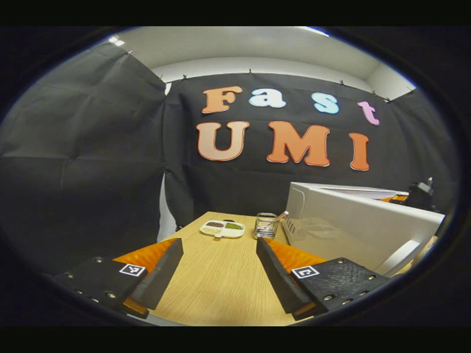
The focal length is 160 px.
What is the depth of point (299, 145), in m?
0.811
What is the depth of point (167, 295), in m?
0.225
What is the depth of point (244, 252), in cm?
45.0
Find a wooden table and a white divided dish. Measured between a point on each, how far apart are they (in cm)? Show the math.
Wooden table: pixel (222, 284), depth ≈ 28.3 cm
White divided dish: pixel (222, 228), depth ≈ 63.3 cm
Gap in the image plane ≈ 4.1 cm
Depth gap = 63.3 - 28.3 = 35.0 cm
Total distance = sqrt(gap in the image plane^2 + depth gap^2) = sqrt(4.1^2 + 35.0^2) = 35.2 cm
